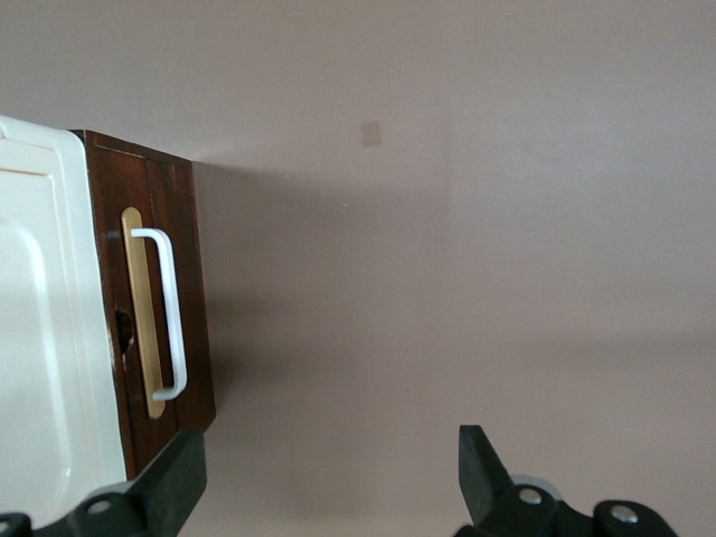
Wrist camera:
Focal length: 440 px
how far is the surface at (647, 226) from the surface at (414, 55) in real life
357 millimetres
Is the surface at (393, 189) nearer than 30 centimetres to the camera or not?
no
